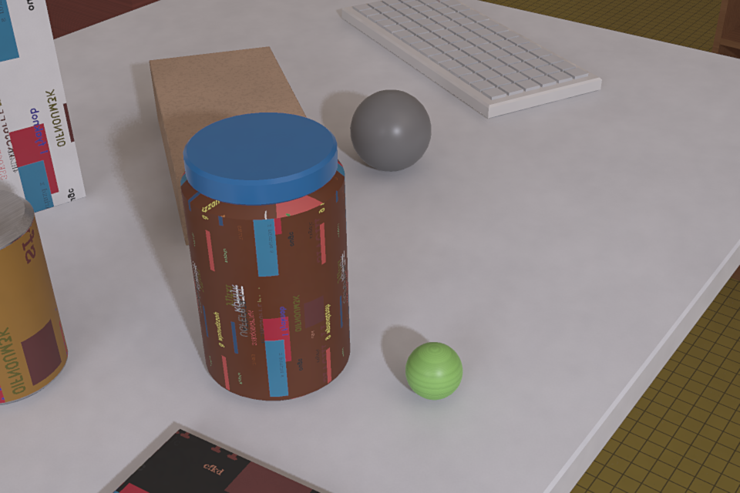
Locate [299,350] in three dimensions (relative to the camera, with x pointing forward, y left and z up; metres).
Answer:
(0.532, 0.040, -0.059)

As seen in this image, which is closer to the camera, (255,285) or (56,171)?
(255,285)

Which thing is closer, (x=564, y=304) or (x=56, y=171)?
(x=564, y=304)

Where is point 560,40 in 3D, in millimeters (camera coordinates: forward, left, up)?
(1024, -206, 224)

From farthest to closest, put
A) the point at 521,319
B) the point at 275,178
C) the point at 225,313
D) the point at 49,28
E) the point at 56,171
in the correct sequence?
1. the point at 56,171
2. the point at 49,28
3. the point at 521,319
4. the point at 225,313
5. the point at 275,178

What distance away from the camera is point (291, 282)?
1.658ft

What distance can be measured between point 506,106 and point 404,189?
0.165 metres

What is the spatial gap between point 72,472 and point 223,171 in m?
0.185

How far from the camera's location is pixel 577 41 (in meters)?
1.020

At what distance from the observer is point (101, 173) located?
2.590ft

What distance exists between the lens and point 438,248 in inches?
27.14

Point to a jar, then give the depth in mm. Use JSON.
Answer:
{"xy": [268, 253], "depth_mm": 492}

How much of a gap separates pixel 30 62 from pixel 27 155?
0.073 m

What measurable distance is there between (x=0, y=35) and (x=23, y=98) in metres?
0.050

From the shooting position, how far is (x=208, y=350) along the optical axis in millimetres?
555

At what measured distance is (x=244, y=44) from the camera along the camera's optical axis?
3.369 feet

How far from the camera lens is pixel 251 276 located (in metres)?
0.500

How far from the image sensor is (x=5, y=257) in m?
0.509
